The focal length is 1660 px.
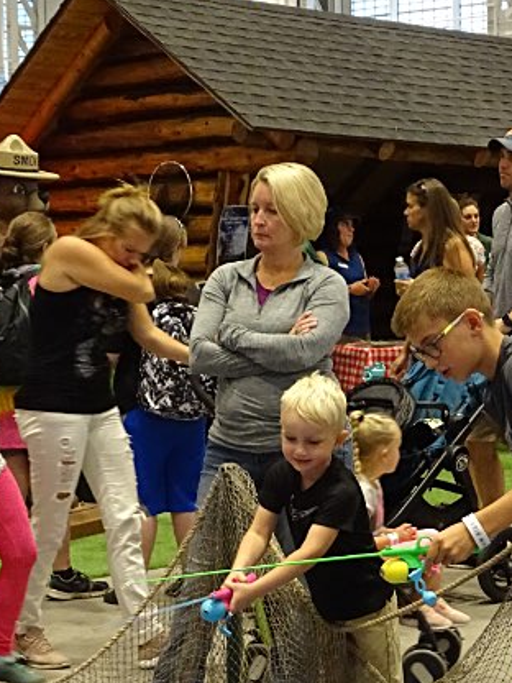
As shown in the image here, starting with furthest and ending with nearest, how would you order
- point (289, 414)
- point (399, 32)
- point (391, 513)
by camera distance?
point (399, 32) > point (391, 513) > point (289, 414)

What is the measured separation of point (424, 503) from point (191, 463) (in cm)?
131

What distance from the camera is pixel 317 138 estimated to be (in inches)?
425

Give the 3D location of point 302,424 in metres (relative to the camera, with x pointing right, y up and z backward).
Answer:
(0.12, -0.21, -4.17)

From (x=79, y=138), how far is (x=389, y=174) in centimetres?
297

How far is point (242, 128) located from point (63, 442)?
5.09 metres

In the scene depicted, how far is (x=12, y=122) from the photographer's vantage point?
1191 cm

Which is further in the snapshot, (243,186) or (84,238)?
(243,186)

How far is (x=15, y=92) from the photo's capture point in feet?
38.7

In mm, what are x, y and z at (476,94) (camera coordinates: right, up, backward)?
(1747, 1950, -13265)

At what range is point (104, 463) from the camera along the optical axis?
566 centimetres

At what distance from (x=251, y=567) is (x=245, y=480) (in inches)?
24.7

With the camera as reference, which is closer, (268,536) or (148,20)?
(268,536)

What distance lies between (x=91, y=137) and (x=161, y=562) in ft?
14.7

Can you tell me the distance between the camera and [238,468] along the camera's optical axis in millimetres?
4764

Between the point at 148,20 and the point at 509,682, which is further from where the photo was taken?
the point at 148,20

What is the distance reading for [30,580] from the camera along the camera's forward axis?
19.2ft

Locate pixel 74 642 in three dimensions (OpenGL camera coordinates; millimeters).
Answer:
(-689, -1141, -6287)

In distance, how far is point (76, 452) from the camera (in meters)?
5.61

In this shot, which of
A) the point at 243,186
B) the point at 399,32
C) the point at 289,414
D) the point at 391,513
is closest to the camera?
the point at 289,414

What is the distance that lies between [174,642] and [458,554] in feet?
4.78

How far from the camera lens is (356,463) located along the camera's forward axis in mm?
5783

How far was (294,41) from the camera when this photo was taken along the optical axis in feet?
40.2
